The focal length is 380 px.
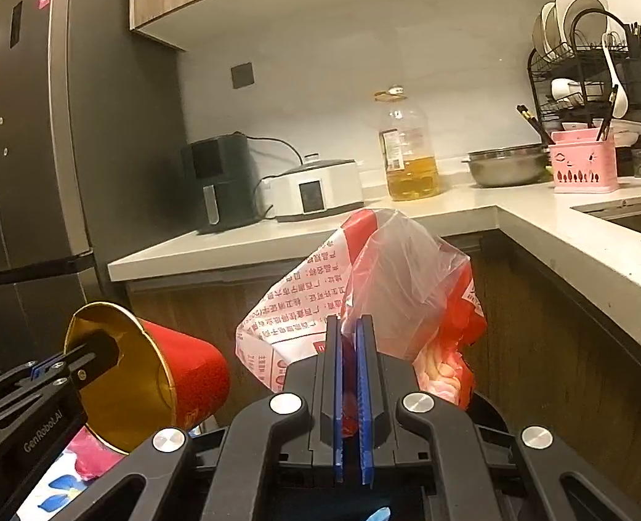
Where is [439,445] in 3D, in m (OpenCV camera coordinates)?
(0.023, 0.038, 0.068)

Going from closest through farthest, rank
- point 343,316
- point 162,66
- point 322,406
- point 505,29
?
point 322,406 < point 343,316 < point 505,29 < point 162,66

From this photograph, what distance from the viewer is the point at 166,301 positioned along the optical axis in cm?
92.9

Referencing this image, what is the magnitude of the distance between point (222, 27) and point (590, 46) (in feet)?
3.969

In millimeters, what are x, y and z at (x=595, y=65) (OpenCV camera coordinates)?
(721, -508, 710)

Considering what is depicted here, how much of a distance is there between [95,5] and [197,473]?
4.233 feet

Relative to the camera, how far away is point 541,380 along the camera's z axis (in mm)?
564

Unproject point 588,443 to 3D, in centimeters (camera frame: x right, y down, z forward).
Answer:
(32.7, 23.7, 34.6)

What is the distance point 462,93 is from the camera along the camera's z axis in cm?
115.0

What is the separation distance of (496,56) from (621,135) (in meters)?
0.588

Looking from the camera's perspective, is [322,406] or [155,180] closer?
[322,406]

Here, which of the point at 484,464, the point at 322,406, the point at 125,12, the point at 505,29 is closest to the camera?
the point at 484,464

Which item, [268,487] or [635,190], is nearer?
[268,487]

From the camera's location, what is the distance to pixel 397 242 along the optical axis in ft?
0.481

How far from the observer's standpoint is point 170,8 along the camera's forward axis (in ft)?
3.044

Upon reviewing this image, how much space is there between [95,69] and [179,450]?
3.842 ft

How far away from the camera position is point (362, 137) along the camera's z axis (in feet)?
4.112

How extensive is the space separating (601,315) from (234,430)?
40.3cm

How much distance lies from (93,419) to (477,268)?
73.6 cm

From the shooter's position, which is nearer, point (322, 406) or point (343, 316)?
point (322, 406)

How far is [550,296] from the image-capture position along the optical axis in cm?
50.1

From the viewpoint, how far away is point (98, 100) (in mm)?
892

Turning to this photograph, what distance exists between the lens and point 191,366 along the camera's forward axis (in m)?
0.182
